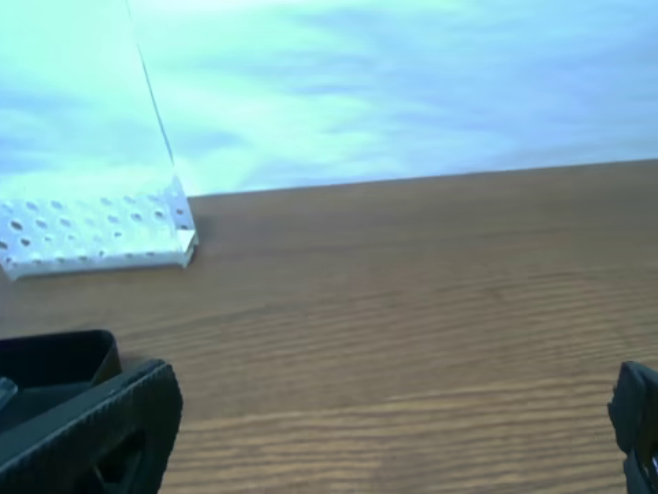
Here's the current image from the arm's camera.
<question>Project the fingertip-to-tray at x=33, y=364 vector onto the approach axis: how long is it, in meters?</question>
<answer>0.133</answer>
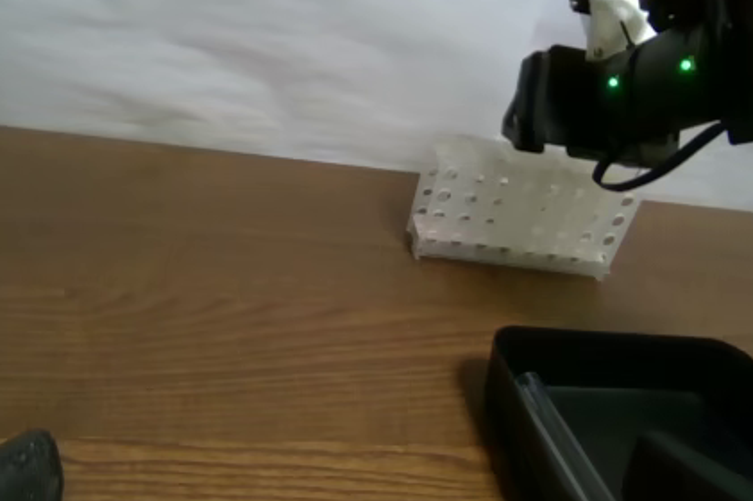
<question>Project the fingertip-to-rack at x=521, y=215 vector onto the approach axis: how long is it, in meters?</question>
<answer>0.380</answer>
